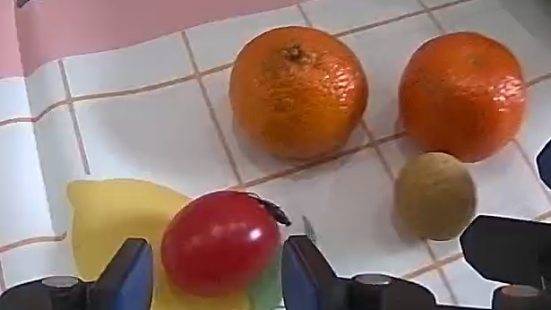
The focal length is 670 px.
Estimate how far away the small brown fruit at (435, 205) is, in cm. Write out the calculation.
True size ≈ 2.8 cm
Opposite edges: (435, 152), (435, 240)
Apparent size = 240 − 152 = 88 px
Distance = focal length × true size ÷ apparent size = 670 × 2.8 ÷ 88 = 21.3 cm
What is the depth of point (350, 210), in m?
0.217
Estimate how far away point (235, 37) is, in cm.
26.3
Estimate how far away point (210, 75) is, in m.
0.252
